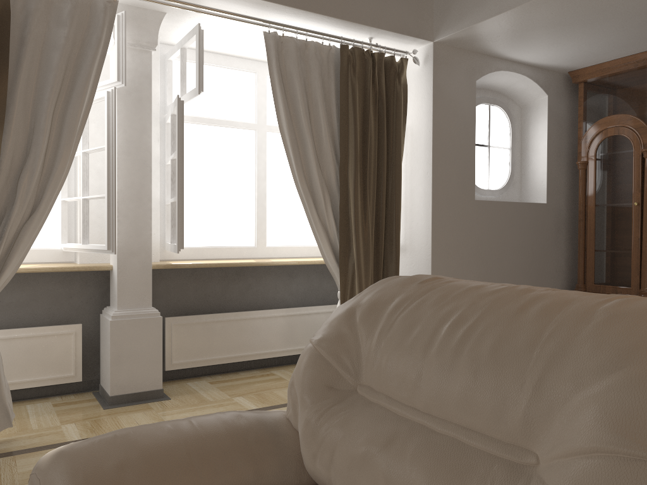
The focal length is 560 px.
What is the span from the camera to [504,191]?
14.8 ft

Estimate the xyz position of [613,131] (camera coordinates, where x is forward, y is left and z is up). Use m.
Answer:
(4.21, -2.18, 0.84)

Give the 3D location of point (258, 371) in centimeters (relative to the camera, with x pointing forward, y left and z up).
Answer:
(405, 47, -93)

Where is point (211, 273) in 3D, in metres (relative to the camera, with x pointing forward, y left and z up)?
(3.94, 0.78, -0.22)

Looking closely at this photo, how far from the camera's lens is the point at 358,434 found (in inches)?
42.7

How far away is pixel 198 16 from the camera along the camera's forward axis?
11.1 ft

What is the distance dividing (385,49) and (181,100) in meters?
1.40

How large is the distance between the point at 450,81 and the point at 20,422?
3.36 metres

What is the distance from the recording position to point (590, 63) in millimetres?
4255

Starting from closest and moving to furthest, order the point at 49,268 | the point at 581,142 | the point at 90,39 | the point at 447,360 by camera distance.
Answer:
the point at 447,360
the point at 90,39
the point at 49,268
the point at 581,142

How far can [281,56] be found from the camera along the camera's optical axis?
11.2ft

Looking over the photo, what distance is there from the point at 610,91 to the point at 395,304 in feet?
12.5

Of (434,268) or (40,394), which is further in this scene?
(434,268)

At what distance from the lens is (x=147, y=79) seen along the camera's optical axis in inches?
131

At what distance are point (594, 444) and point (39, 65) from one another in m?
2.89

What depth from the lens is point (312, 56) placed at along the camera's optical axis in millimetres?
3506

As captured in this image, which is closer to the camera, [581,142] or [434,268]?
[434,268]

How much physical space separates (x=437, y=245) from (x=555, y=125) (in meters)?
1.58

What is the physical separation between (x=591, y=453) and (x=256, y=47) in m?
3.68

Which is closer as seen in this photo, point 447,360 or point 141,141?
point 447,360

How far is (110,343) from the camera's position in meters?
3.20

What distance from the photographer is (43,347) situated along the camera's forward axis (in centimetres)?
329

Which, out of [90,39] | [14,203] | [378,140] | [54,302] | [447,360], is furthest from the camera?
[378,140]
